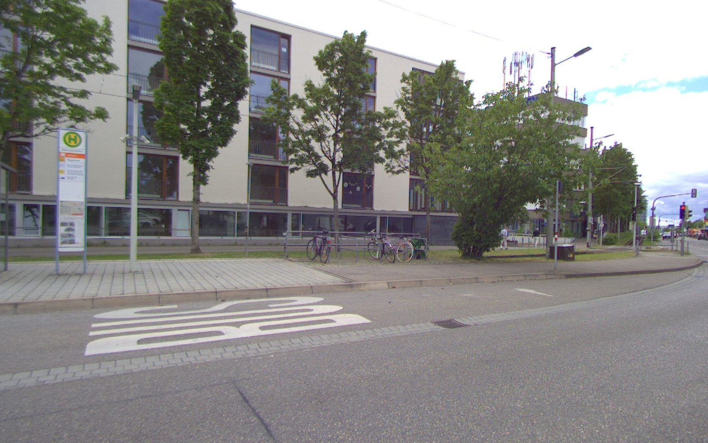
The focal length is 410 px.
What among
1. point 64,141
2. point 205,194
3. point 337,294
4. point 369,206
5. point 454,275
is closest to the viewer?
point 337,294

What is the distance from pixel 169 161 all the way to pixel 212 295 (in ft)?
67.1

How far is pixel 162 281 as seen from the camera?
334 inches

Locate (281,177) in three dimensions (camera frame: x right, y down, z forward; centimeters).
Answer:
(-492, -288, 2860)

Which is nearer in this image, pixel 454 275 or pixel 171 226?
pixel 454 275

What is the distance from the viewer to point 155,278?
8.71m

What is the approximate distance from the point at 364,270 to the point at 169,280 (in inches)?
194

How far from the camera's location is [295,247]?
20.7 m

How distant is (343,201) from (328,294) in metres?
20.7

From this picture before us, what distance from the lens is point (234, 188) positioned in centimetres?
2499

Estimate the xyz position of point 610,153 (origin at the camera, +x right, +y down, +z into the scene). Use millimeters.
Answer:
(34476, -8734, 55071)

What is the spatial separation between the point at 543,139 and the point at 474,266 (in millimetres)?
6849

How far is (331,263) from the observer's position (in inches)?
485

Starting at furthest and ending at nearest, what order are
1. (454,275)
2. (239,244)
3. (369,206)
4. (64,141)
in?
(369,206) → (239,244) → (454,275) → (64,141)

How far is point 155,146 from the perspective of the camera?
2300 centimetres

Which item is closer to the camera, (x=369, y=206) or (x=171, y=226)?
(x=171, y=226)

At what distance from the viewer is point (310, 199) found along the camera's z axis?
90.1ft

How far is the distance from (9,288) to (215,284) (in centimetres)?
339

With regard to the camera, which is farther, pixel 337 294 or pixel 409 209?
pixel 409 209

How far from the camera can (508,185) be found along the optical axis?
50.2ft

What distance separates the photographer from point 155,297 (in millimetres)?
7416

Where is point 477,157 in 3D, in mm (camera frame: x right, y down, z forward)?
(4062, -2016, 13490)

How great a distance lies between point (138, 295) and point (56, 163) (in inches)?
160
